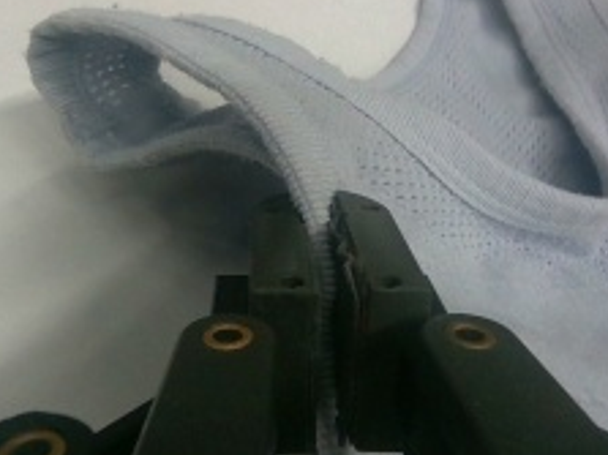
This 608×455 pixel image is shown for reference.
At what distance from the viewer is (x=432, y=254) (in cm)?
17.9

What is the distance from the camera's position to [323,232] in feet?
0.35

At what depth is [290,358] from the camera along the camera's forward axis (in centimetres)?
8.1

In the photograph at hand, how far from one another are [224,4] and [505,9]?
0.12 m

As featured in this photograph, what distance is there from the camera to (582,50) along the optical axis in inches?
9.58

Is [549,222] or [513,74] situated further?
[513,74]

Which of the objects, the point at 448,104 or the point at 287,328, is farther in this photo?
the point at 448,104

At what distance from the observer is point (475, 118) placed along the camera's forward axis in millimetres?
220

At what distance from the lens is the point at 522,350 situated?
2.88 inches

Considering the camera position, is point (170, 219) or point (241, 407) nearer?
point (241, 407)

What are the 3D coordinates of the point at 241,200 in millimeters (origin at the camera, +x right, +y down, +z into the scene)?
(-19, -8, 175)

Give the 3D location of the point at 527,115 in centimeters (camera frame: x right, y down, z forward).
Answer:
(8.3, -4.2, 22.8)

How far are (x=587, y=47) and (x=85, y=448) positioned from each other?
0.25 metres

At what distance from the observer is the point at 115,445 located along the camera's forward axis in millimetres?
66

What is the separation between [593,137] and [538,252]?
2.15 inches

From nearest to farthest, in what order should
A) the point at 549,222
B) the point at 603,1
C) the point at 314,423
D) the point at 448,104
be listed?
the point at 314,423, the point at 549,222, the point at 448,104, the point at 603,1

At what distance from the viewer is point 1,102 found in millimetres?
165

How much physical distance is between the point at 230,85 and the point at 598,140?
162mm

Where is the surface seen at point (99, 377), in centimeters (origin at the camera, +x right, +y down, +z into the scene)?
(-4.9, 3.6, 13.9)

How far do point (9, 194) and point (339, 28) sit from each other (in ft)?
0.44

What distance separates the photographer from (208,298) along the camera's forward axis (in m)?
0.16

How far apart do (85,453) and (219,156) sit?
0.13 meters

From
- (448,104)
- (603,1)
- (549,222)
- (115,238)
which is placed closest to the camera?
(115,238)
